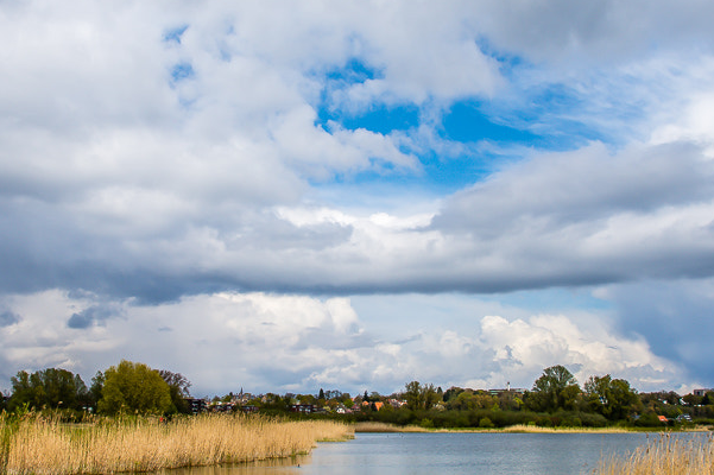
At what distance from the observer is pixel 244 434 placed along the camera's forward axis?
3067cm

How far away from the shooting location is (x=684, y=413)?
79.7 metres

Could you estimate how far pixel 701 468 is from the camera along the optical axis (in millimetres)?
11802

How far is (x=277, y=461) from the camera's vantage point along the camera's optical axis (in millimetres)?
32984

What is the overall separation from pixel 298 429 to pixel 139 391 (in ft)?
100

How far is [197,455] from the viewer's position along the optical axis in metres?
27.6

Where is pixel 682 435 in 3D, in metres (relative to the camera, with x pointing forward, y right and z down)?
(13.26, 5.36, 3.26)

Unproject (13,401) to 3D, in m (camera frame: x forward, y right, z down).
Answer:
(69.54, -30.85, 14.71)

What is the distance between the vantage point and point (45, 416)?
27225mm

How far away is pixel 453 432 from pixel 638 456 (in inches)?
2791

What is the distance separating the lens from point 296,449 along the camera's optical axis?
123 feet

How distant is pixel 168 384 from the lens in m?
78.5

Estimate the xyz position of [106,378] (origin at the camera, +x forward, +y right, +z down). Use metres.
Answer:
(69.24, -22.40, 12.49)

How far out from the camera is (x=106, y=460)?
24043mm
